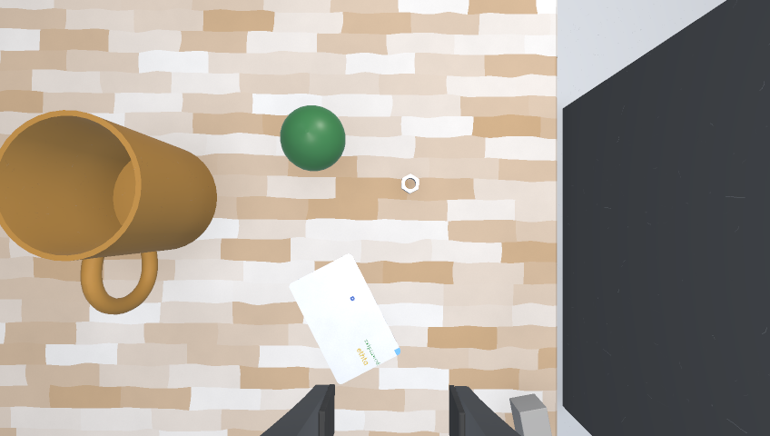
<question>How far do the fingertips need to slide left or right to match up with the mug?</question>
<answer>Close to 21.1 centimetres to the left.</answer>
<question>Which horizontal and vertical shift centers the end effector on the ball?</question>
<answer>Needs 5.2 centimetres to the left and 11.4 centimetres up to point at the ball.</answer>
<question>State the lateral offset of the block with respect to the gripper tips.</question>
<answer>Should be 9.7 centimetres to the right.</answer>
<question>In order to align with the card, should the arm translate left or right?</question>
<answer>Easy: left.</answer>
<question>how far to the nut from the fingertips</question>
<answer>Roughly 19.8 centimetres.</answer>
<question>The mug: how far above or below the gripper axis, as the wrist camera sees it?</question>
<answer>Go 7.7 centimetres up.</answer>
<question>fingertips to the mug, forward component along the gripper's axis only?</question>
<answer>The mug is 15.2 centimetres ahead.</answer>
